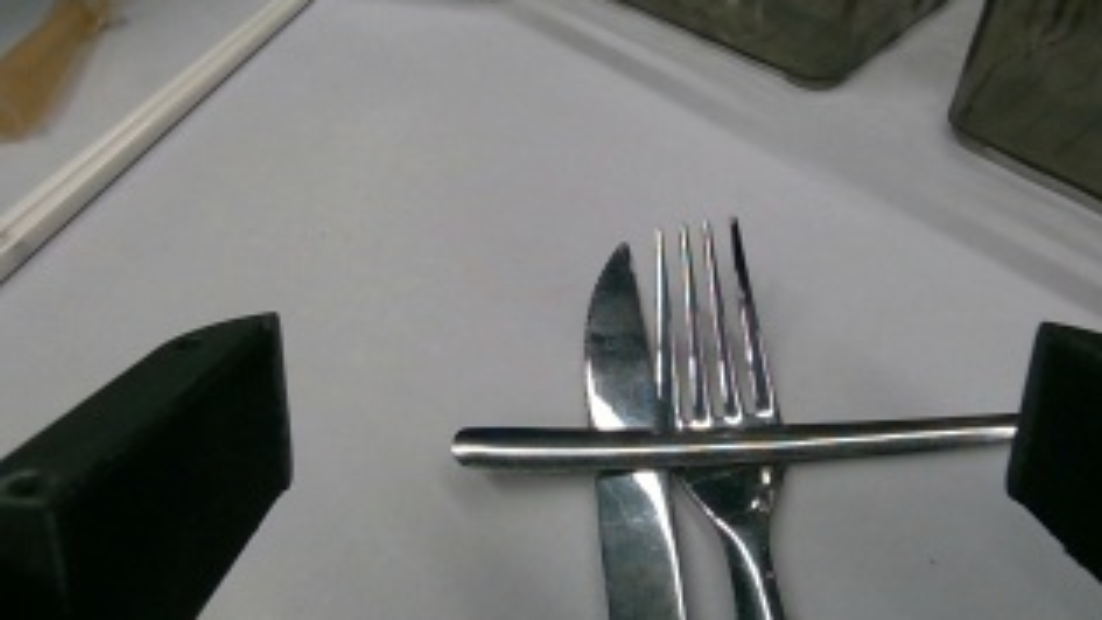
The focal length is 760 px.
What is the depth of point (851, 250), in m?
0.18
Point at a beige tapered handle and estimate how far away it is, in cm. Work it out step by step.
Location: (5, 99)
Opposite edges: (18, 42), (57, 82)
Size in the image = √((57 − 18)² + (82 − 42)²) = 56 px
Actual size ≈ 2.0 cm
Distance from the camera = focal length × actual size ÷ size in the image = 760 × 2.0 ÷ 56 = 27.1 cm
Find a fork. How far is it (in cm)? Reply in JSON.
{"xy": [732, 492], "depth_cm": 14.3}
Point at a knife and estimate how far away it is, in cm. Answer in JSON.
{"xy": [634, 509], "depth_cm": 14.3}
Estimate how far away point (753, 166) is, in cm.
20.8
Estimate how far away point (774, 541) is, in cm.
14.0
